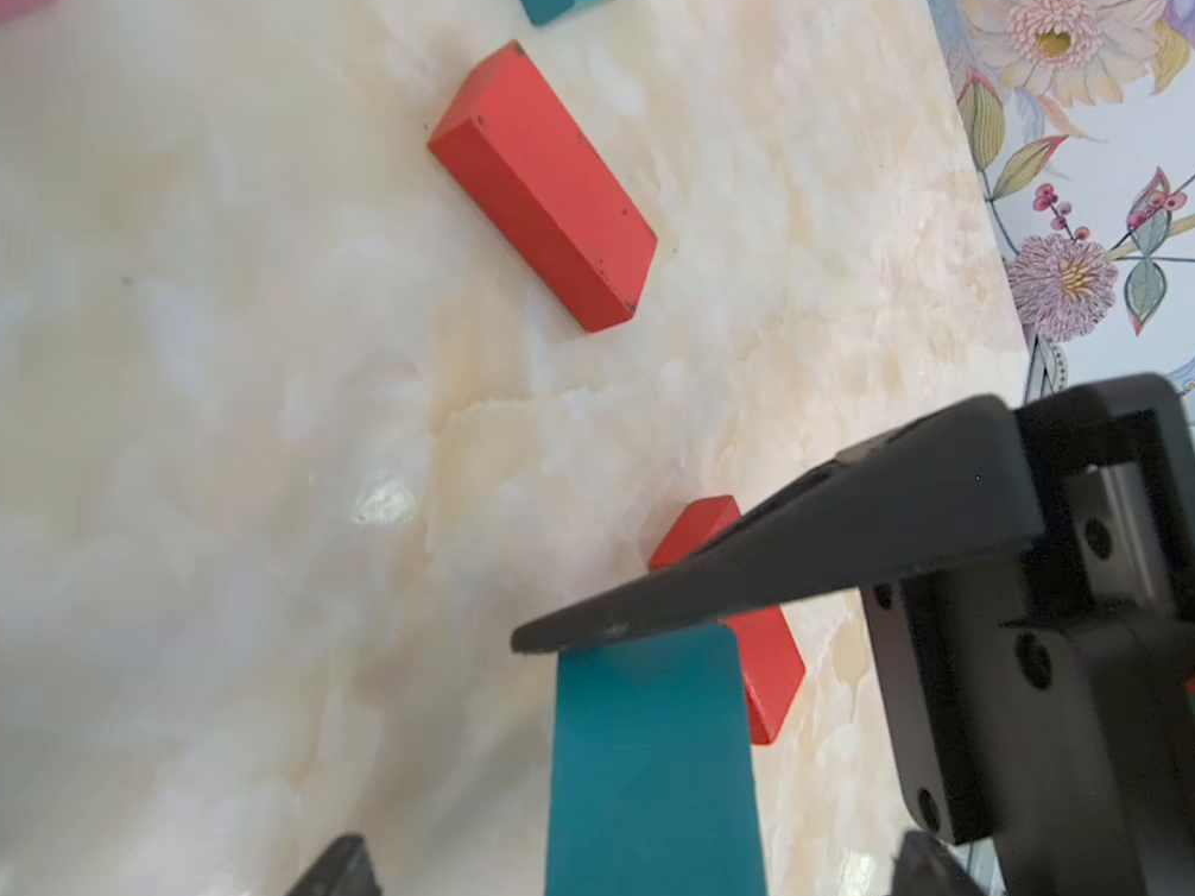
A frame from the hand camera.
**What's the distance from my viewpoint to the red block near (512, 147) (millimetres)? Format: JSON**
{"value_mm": 175}

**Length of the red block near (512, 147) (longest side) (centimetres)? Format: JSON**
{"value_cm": 6.2}

